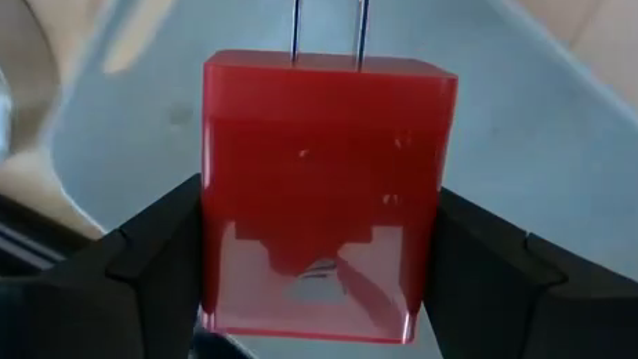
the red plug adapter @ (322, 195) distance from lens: 8.3 cm.
